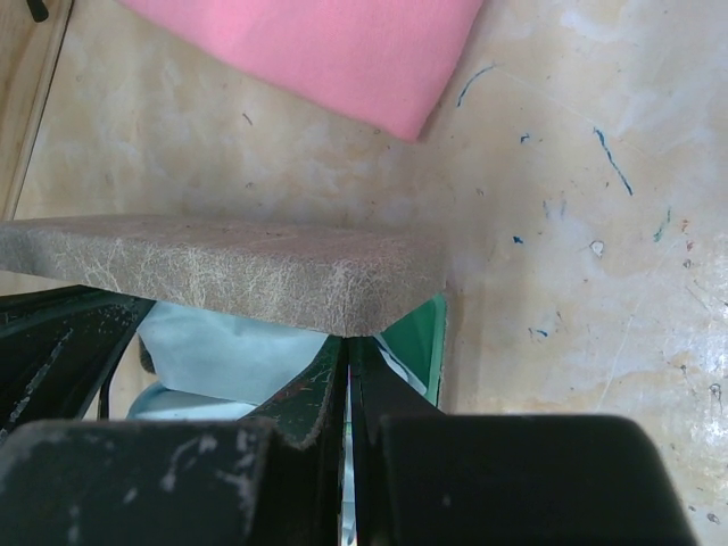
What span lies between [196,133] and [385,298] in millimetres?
167

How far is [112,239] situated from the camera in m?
0.130

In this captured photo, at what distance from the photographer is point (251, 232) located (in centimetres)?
14.5

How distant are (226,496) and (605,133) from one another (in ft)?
0.513

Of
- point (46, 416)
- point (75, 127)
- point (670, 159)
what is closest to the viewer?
point (670, 159)

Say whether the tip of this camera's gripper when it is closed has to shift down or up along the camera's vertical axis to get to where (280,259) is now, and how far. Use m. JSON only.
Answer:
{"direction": "up", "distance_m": 0.024}

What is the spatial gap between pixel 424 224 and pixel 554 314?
0.189 ft

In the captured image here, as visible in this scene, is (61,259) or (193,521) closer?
(193,521)

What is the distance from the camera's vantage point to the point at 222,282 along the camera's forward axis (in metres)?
0.111

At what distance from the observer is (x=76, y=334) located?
0.573 feet

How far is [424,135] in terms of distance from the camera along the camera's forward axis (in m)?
0.170

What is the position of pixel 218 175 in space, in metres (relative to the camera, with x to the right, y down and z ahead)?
(-0.071, -0.049, 0.217)

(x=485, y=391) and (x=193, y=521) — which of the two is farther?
(x=485, y=391)

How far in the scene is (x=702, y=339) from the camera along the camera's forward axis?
0.454ft

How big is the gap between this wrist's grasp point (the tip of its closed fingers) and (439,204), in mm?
62

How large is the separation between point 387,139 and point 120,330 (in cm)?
13.9

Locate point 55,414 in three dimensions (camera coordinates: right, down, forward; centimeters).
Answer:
(-12.0, 5.4, 17.1)

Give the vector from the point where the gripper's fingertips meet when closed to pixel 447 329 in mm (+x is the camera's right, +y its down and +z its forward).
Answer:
(36, 0, 26)

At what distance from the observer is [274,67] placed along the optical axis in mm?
176

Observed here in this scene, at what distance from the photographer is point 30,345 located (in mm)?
160

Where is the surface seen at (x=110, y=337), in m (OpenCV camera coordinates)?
(-0.107, 0.026, 0.187)

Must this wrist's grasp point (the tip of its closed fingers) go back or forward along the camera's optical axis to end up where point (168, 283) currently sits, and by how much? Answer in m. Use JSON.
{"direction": "back", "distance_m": 0.029}

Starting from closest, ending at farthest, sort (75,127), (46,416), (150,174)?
(46,416) < (150,174) < (75,127)

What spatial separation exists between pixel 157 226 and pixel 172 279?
0.167 ft

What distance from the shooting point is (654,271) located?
0.142 m

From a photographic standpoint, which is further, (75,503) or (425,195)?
(425,195)

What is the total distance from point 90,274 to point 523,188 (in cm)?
14.5
